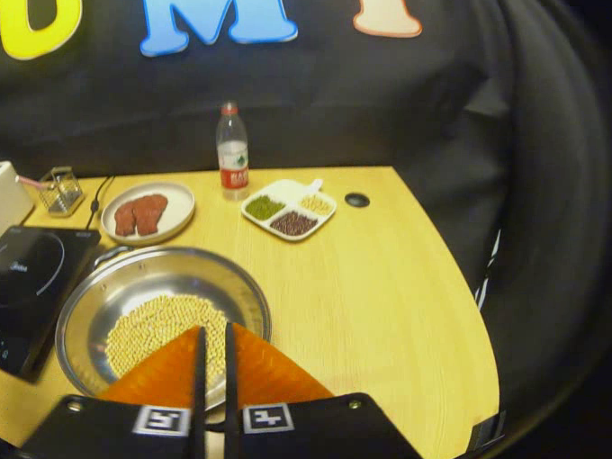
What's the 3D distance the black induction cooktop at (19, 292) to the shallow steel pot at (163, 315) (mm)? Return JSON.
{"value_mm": 249}
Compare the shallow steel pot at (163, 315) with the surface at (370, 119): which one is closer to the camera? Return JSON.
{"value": "shallow steel pot at (163, 315)"}
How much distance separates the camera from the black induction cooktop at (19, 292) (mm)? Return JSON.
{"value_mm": 272}
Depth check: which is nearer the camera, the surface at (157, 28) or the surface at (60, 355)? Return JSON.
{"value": "surface at (60, 355)"}
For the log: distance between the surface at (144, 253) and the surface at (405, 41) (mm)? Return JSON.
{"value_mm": 722}
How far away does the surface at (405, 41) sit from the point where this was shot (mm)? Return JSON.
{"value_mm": 502}
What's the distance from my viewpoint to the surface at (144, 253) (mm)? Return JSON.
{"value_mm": 376}
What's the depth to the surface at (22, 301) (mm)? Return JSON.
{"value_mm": 264}
